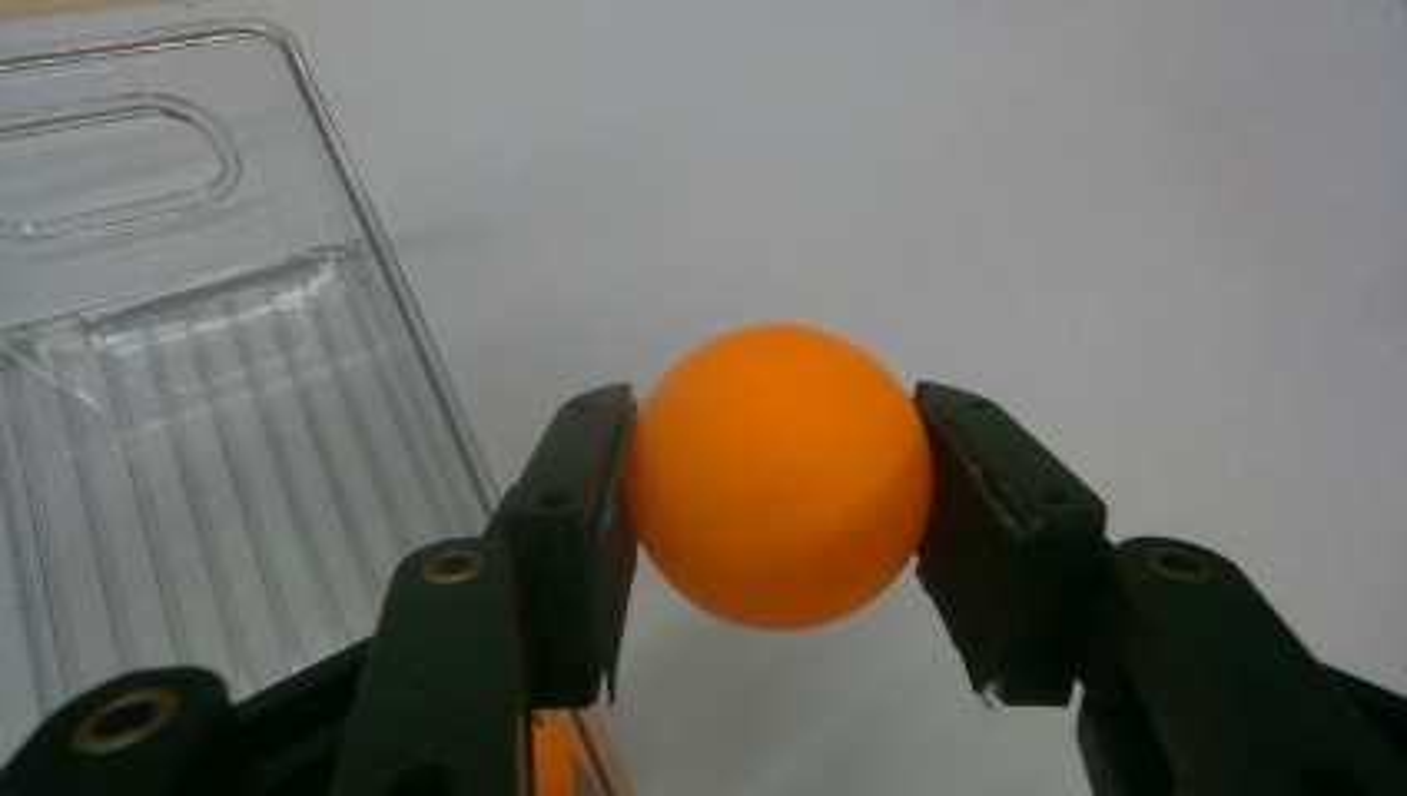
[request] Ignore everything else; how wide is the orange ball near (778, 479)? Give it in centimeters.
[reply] 3.6 cm.
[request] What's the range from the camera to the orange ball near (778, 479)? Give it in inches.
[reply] 3.1 in.
